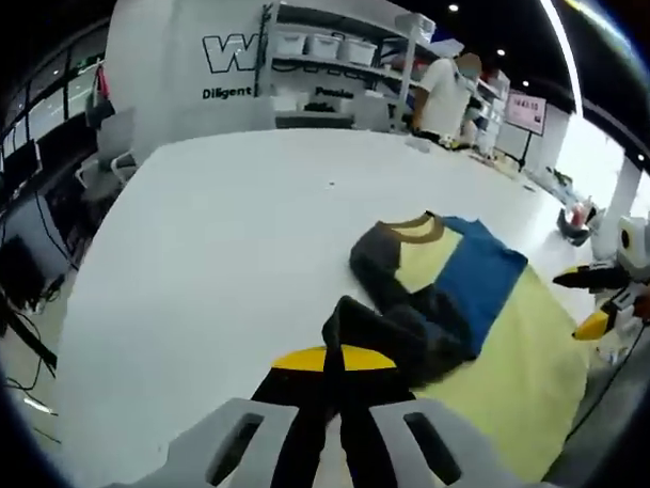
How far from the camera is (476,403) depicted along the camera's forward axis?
5.29 inches

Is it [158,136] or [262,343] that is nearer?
[262,343]

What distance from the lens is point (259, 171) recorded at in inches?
18.44

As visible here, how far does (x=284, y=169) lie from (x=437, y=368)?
0.471 m

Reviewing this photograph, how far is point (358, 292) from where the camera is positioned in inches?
9.37

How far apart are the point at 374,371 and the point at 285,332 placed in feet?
0.420

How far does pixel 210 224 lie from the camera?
0.304 meters

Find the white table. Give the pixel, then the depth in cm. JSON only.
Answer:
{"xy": [227, 225], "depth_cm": 30.5}

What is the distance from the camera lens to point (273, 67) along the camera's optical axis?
188.3cm

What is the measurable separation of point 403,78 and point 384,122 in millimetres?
606

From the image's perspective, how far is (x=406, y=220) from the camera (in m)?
0.368

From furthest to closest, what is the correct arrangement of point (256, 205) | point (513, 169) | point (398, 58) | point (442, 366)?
point (398, 58) → point (513, 169) → point (256, 205) → point (442, 366)

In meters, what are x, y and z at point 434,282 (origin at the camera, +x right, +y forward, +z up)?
(0.135, 0.254, -0.047)

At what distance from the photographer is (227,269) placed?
0.242 metres

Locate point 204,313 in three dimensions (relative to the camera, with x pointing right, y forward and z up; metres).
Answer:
(-0.119, 0.193, -0.068)

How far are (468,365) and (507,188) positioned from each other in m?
0.942

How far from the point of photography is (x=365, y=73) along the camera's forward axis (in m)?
2.286

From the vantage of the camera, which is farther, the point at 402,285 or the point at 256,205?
the point at 256,205
